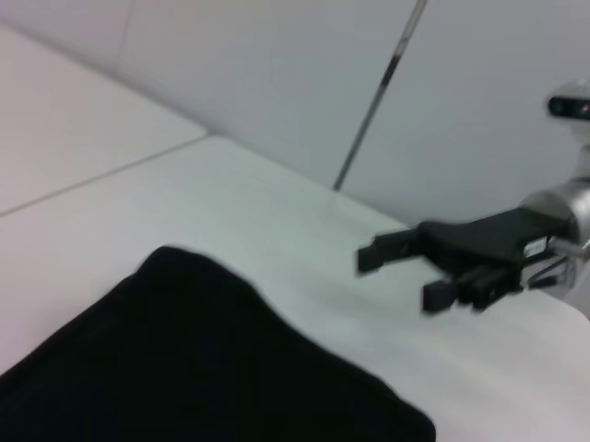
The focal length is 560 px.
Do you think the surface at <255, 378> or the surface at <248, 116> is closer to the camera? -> the surface at <255, 378>
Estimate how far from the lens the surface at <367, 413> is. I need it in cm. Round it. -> around 40 centimeters
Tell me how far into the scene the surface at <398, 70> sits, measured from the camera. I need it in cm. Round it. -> around 74 centimeters
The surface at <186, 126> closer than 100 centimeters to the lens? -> yep
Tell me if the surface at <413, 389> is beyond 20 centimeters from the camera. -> yep
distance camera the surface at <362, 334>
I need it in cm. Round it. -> around 50 centimeters
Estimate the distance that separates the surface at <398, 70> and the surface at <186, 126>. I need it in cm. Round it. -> around 31 centimeters
